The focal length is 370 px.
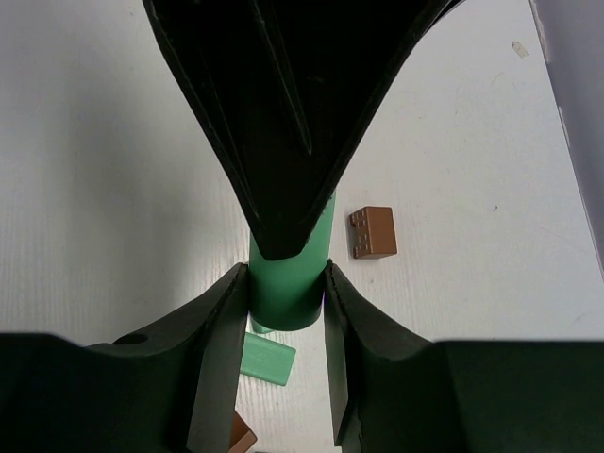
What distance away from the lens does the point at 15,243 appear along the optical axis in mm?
256

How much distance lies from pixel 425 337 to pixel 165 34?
0.351m

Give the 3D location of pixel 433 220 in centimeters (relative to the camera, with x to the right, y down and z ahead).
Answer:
(14.2, -1.3, 39.9)

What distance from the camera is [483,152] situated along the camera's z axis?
17.82 inches

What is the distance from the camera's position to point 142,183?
29.8cm

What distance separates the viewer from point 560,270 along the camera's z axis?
17.92 inches

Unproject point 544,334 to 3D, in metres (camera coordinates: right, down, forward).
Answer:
(0.279, 0.118, 0.422)

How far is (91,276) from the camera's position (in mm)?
269

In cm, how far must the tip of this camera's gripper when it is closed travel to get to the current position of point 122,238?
18.8

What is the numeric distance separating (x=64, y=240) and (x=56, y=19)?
0.186 meters

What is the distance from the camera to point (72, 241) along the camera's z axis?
0.270 meters

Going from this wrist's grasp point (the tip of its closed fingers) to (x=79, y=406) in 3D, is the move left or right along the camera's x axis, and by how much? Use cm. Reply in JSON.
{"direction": "left", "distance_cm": 1.9}

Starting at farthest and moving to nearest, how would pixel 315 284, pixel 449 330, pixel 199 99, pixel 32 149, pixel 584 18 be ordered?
pixel 584 18, pixel 449 330, pixel 32 149, pixel 315 284, pixel 199 99

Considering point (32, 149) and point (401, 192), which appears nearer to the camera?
point (32, 149)

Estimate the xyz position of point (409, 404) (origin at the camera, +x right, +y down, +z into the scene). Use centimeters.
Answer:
(1.3, 2.1, 4.6)

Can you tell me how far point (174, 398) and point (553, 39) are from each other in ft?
2.468

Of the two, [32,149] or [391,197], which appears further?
[391,197]

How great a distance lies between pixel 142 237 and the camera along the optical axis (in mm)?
288

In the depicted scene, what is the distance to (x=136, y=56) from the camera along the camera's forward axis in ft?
1.047

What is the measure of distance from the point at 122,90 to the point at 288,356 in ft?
0.853

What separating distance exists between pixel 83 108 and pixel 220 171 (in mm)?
118

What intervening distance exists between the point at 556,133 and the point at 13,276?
0.640m

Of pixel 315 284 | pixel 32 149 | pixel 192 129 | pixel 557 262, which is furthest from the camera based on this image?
pixel 557 262

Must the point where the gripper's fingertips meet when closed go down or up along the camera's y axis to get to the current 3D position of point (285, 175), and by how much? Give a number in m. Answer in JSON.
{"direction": "up", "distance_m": 0.033}

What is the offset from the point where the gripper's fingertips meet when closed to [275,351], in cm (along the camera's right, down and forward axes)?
(-1.5, 7.8, 14.3)

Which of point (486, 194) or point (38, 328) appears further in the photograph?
point (486, 194)

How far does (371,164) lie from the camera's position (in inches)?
15.18
